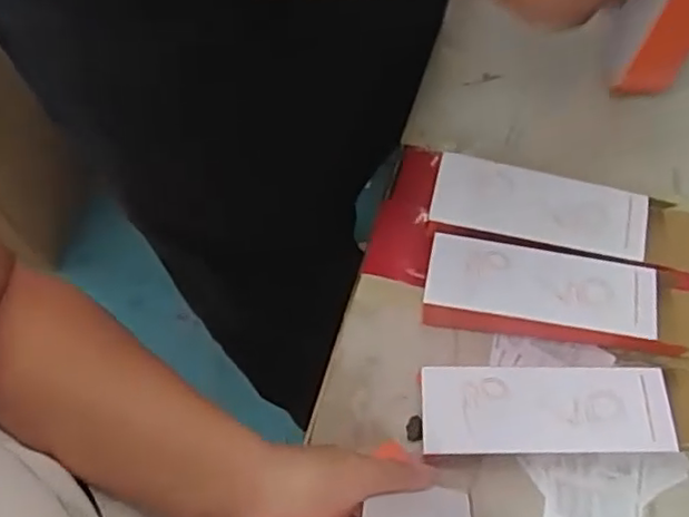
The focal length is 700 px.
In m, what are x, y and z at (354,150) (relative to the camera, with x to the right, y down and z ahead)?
(0.009, -0.099, 0.649)

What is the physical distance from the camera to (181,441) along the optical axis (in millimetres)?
356

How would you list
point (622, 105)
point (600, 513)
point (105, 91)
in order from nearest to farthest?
point (600, 513) < point (105, 91) < point (622, 105)

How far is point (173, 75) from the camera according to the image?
553 millimetres

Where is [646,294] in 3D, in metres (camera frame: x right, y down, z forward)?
(0.231, 0.028, 0.529)

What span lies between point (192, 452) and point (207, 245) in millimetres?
344

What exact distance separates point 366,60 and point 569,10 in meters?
0.194

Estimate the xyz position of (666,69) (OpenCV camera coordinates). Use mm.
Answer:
(297, -174, 637)

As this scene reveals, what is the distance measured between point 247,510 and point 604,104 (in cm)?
51.7

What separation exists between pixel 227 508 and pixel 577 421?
0.835 ft

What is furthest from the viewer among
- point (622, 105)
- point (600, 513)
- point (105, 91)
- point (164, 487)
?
point (622, 105)

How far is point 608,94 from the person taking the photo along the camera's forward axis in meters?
0.673

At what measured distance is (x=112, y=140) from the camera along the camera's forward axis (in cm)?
59.8

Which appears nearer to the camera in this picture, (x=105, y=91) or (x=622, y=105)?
(x=105, y=91)

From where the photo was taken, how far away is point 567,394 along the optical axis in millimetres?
492

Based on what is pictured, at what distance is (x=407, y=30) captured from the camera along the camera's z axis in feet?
1.897

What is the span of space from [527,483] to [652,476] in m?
0.092

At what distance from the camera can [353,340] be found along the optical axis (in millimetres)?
580

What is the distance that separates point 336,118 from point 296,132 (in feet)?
0.123

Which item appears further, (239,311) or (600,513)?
(239,311)

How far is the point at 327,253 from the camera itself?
690mm

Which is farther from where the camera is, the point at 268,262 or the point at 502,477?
the point at 268,262

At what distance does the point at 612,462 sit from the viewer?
52.2 centimetres
